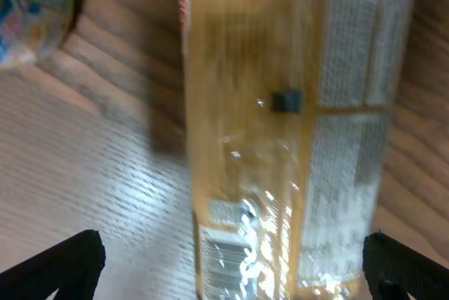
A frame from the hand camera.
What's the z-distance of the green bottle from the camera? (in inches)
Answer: 3.4
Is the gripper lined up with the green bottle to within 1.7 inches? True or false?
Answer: False
